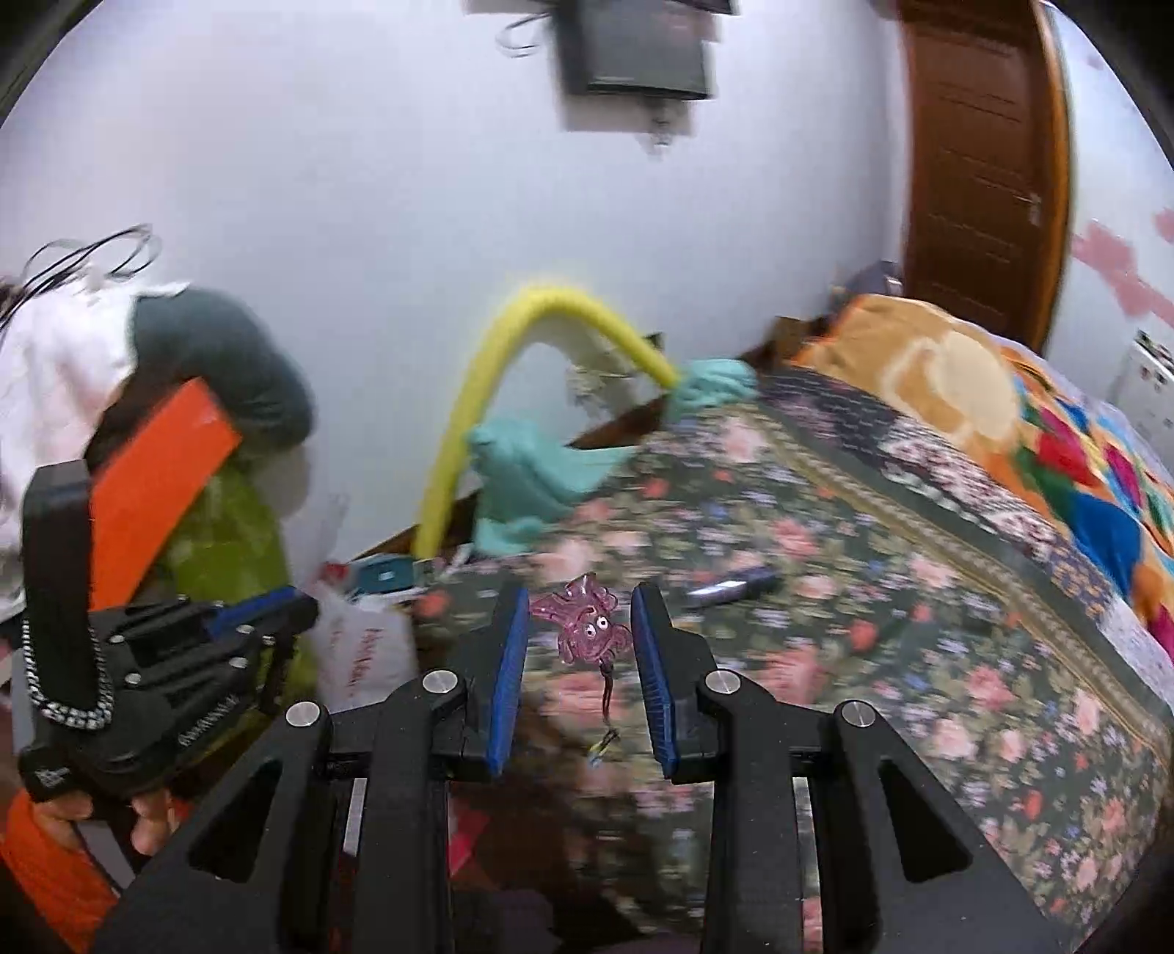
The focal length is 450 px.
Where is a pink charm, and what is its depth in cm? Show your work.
Pixel: (585, 607)
Opposite edges: (558, 641), (618, 601)
Span in the image = sqrt((618 - 558)^2 + (641 - 601)^2) = 72 px
Physical span: about 2.1 cm
Depth = focal length * physical span / span in the image = 450 * 2.1 / 72 = 13.1 cm
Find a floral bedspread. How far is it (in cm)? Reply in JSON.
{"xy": [935, 610], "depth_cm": 32.0}
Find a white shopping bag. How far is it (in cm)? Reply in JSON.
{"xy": [360, 643], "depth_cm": 72.8}
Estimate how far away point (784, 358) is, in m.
1.51
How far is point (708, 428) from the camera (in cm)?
51.9
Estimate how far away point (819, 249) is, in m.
1.53
